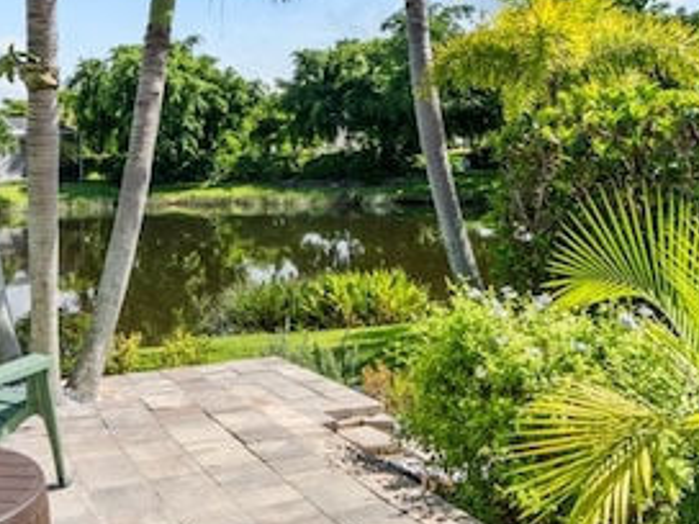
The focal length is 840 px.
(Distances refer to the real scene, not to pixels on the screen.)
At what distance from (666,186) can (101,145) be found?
1220 inches

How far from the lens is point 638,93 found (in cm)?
597

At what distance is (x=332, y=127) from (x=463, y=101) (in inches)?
246

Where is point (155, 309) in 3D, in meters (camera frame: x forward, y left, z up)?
(10.97, 2.56, -0.61)

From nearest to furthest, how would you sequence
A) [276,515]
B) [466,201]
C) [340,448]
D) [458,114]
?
[276,515] < [340,448] < [466,201] < [458,114]

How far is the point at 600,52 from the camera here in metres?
9.94

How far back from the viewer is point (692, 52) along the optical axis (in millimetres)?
10300

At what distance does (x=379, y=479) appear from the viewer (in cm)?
410

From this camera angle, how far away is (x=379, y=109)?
30156mm

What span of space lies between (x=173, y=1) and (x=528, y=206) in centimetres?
318

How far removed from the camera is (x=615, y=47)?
998 cm

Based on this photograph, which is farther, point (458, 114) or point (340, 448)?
point (458, 114)

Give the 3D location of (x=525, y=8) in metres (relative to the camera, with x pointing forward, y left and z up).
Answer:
(10.02, -2.07, 3.02)

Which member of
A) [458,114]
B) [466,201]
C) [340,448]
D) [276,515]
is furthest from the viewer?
[458,114]

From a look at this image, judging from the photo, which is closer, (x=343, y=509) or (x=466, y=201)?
(x=343, y=509)

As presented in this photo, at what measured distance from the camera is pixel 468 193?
25.9m

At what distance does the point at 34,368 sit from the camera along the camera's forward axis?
136 inches

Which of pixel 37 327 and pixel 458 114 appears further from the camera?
pixel 458 114

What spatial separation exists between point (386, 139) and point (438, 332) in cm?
2753

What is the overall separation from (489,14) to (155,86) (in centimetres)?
596

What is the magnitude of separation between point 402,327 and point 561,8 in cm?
438

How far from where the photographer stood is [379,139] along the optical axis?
31140 mm

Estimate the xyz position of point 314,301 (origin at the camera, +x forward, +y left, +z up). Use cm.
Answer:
(908, 39, -41)
